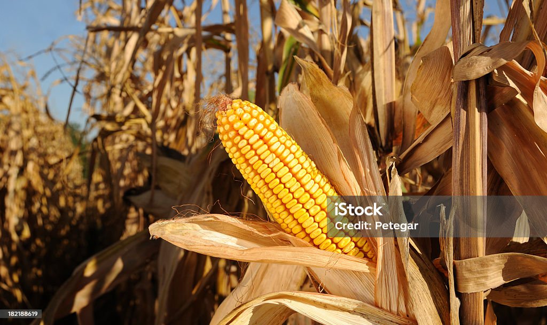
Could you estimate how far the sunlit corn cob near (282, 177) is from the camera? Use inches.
13.6 inches
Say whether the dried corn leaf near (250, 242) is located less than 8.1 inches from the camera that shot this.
no
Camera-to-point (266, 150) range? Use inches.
13.4 inches
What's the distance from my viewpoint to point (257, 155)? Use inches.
13.5 inches
